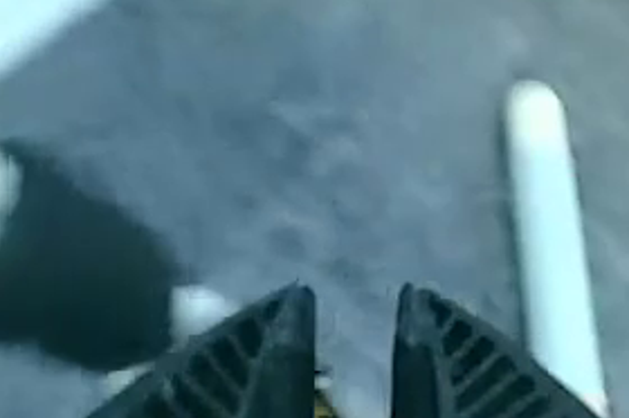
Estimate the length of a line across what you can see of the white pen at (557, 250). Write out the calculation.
Real size: about 1.4 cm
Edges: (515, 257), (584, 247)
Size in the image = sqrt((584 - 515)^2 + (257 - 247)^2) = 70 px
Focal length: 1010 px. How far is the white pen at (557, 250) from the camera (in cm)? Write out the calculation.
Distance = focal length * real size / size in the image = 1010 * 1.4 / 70 = 20.2 cm
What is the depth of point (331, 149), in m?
0.216
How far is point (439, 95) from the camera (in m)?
0.221
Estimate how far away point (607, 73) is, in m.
0.221
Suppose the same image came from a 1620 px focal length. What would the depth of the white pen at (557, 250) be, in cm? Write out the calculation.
Distance = focal length * real size / size in the image = 1620 * 1.4 / 70 = 32.4 cm
